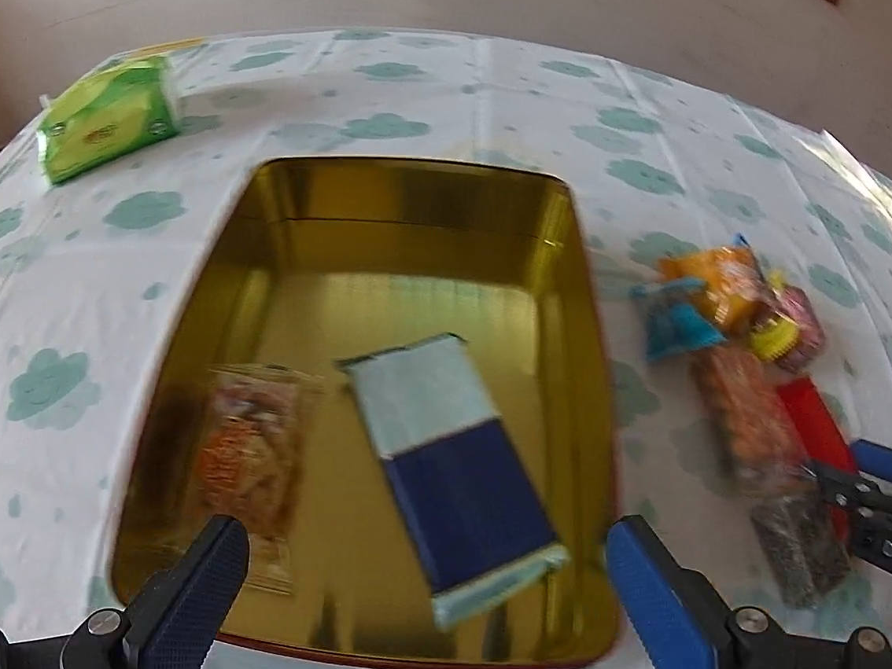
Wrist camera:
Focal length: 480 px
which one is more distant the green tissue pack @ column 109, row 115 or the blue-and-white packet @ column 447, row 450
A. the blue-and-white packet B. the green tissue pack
B. the green tissue pack
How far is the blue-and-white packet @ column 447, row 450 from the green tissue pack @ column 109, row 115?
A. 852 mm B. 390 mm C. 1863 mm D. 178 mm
B. 390 mm
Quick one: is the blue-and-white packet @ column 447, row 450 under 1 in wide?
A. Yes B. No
B. No
